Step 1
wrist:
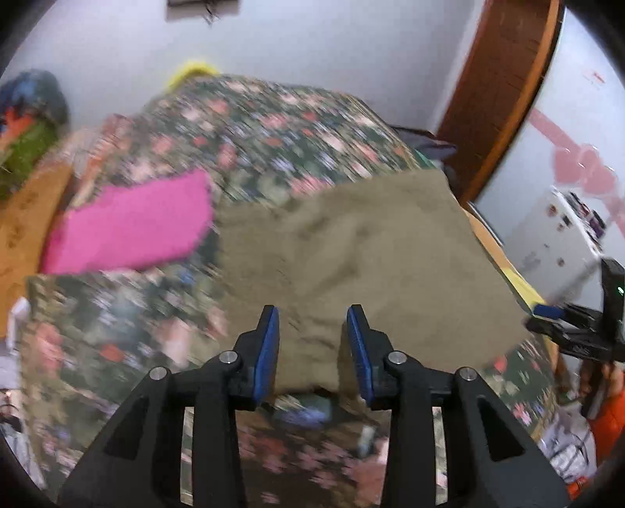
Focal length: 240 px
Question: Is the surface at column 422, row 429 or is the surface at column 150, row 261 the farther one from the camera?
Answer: the surface at column 150, row 261

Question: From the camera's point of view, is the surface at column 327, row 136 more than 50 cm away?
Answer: nope

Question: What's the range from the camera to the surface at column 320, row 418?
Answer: around 12.6 cm

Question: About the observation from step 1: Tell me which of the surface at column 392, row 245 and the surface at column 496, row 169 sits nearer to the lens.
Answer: the surface at column 392, row 245

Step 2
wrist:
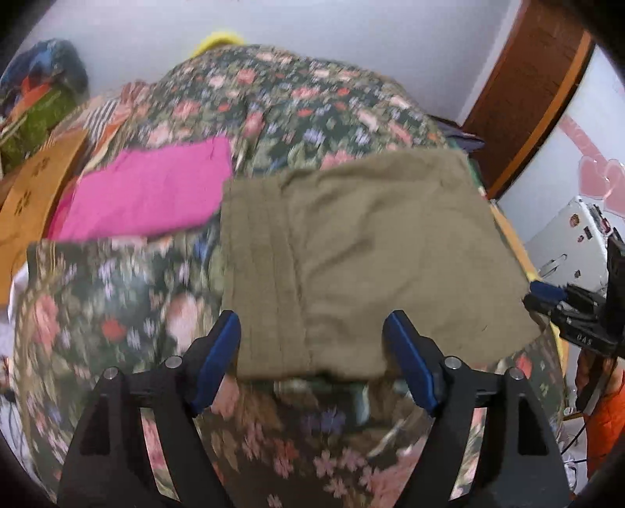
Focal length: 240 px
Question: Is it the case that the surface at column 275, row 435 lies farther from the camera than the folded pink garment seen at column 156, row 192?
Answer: nope

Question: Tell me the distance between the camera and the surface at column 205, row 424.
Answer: around 12.2 cm

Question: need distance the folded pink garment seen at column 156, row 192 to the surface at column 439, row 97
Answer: around 230.3 cm

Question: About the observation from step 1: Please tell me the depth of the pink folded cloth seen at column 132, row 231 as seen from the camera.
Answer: around 24.2 cm

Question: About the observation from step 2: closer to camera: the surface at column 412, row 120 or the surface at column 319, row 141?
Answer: the surface at column 319, row 141

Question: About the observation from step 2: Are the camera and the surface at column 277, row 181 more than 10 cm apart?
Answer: yep

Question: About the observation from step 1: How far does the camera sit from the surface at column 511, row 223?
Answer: around 102.4 cm

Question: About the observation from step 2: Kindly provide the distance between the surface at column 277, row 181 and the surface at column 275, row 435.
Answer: around 20.9 cm

